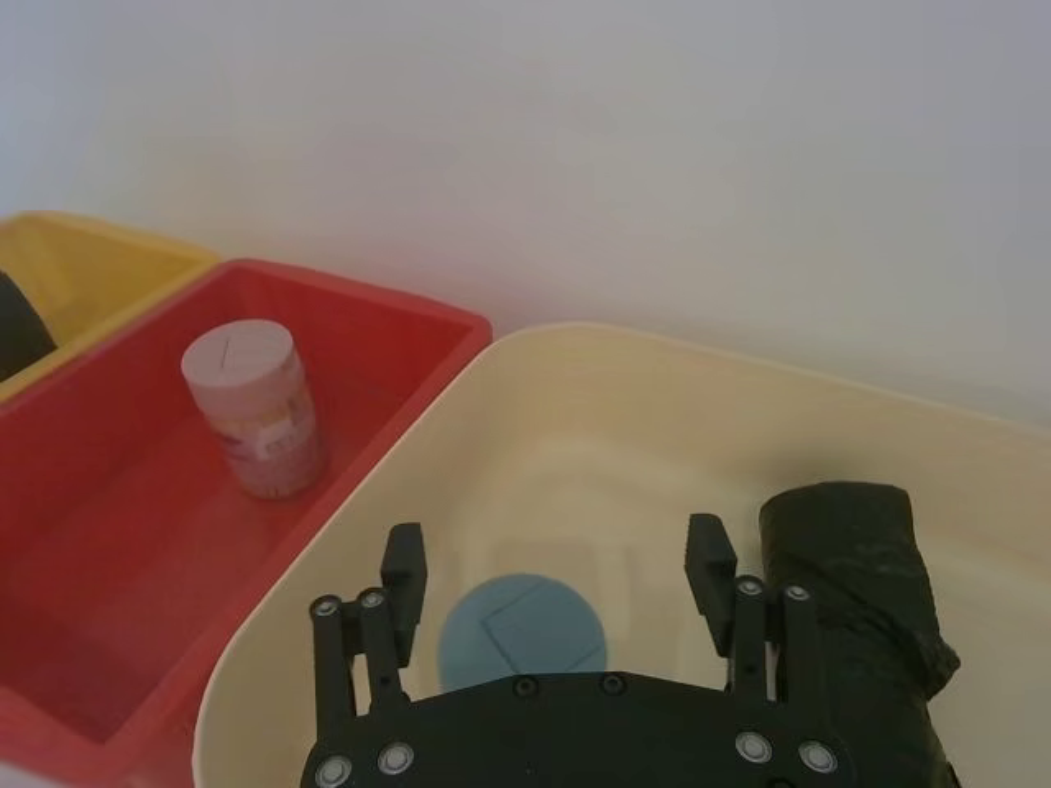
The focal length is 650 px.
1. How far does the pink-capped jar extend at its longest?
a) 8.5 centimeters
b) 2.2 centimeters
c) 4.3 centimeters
a
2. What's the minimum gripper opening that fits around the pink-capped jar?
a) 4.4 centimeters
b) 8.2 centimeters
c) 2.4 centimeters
a
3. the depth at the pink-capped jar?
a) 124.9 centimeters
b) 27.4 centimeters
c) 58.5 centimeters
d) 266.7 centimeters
b
